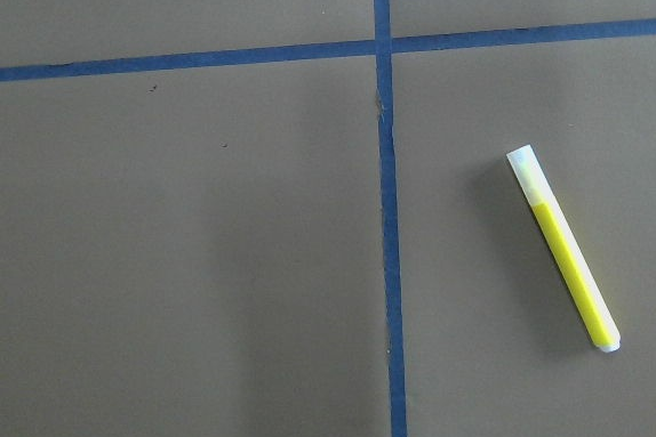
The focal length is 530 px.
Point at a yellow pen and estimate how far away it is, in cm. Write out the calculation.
Pixel: (602, 331)
Endpoints: (518, 150), (612, 350)
Span in pixels = √((612 − 518)² + (350 − 150)²) = 221 px
Real span ≈ 13.2 cm
Depth = focal length × real span ÷ span in pixels = 530 × 13.2 ÷ 221 = 31.7 cm
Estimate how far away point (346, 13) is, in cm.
35.0
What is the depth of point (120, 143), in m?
0.364
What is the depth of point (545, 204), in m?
0.320
